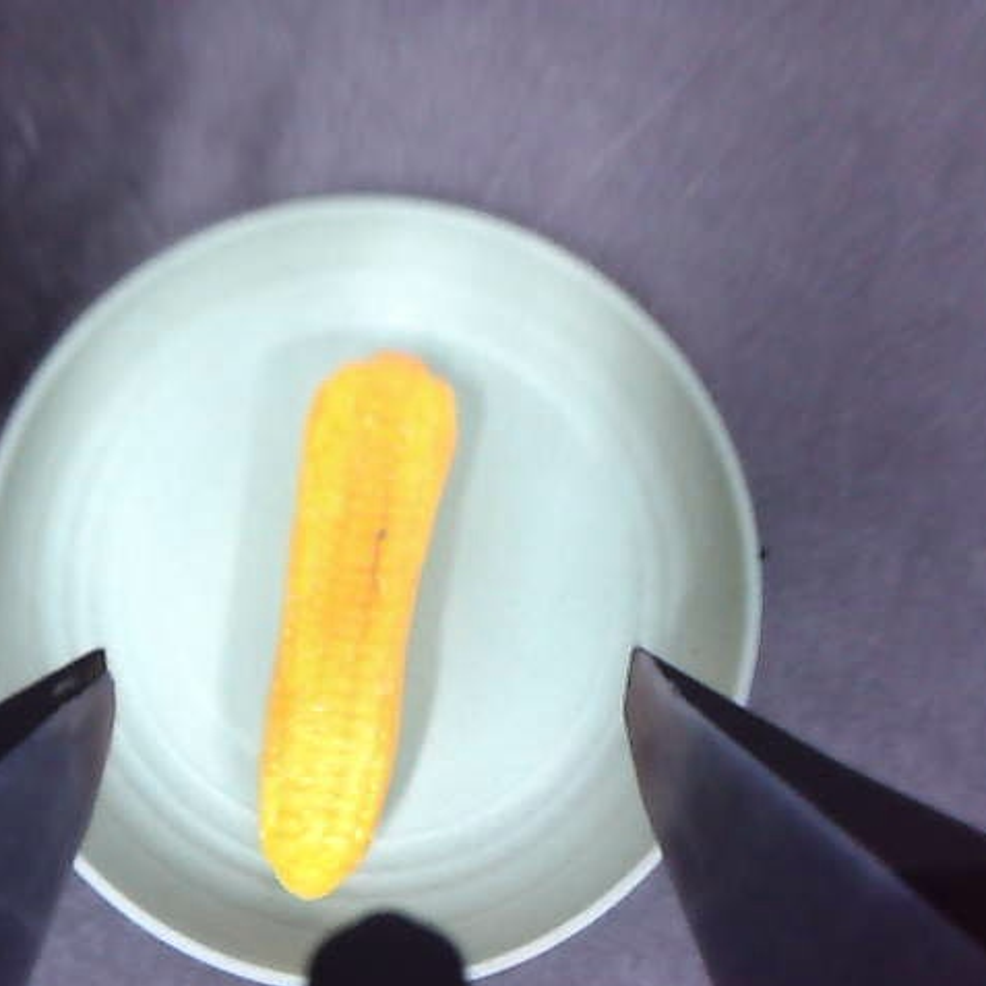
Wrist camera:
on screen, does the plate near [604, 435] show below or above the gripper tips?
above
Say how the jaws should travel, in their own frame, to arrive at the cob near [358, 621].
0.1in left, 1.4in down, 3.1in forward
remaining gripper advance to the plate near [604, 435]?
approximately 5.3in
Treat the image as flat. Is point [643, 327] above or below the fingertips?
above
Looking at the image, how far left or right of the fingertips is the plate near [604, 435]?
2.6in right
